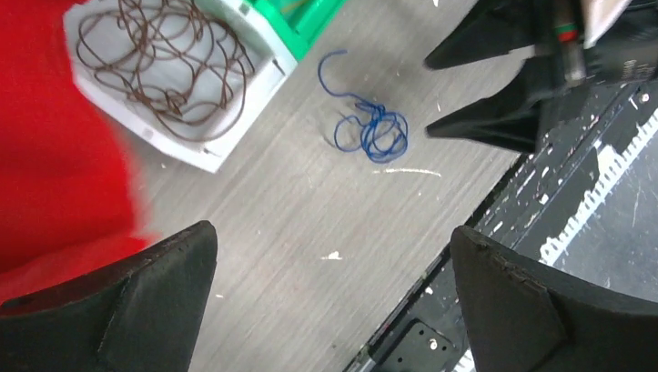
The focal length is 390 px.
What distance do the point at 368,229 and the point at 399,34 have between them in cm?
20.2

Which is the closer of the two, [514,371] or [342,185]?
[514,371]

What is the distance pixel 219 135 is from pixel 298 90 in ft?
0.312

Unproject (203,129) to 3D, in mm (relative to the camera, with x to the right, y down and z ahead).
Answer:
(-107, -48, 336)

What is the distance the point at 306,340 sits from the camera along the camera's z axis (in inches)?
16.89

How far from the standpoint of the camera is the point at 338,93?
38.3cm

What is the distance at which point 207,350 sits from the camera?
404 millimetres

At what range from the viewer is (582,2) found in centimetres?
18.2

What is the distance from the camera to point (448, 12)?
39.3cm

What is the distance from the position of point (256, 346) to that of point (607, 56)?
390 mm

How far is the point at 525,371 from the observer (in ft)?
0.289

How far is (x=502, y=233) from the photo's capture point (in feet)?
1.513

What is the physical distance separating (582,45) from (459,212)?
0.275 meters

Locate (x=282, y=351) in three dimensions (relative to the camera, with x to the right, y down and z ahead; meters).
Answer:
(-0.050, 0.178, 0.425)

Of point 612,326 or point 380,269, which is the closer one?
point 612,326

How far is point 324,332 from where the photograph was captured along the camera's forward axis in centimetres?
43.3

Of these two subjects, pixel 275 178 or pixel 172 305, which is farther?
pixel 275 178

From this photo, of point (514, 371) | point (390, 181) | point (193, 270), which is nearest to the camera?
point (514, 371)

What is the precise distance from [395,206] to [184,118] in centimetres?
22.7

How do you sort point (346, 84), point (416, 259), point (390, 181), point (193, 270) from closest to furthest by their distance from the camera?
1. point (193, 270)
2. point (346, 84)
3. point (390, 181)
4. point (416, 259)

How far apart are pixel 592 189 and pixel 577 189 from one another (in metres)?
0.025

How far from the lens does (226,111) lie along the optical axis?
1.072 feet

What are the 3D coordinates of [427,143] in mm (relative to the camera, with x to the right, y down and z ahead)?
(105, -46, 416)
